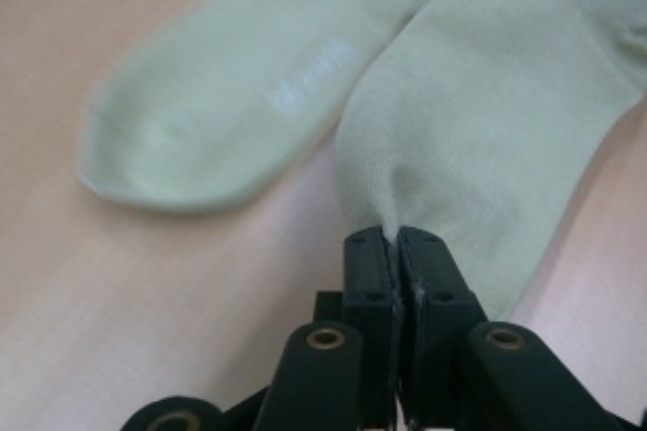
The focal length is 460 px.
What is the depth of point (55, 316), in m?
0.148
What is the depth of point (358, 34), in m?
0.202
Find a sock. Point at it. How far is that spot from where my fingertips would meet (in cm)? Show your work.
Where the fingertips would meet: pixel (385, 283), depth ~ 11.4 cm
Sock: pixel (490, 99), depth ~ 16.6 cm
Forward = object depth - fingertip depth = 16.6 - 11.4 = 5.2 cm
Right of the fingertips ~ 4.3 cm
Down from the fingertips ~ -6.3 cm
Total distance = sqrt(forward**2 + right**2 + down**2) = sqrt(5.2**2 + 4.3**2 + (-6.3)**2) = 9.2 cm
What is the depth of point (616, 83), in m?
0.182
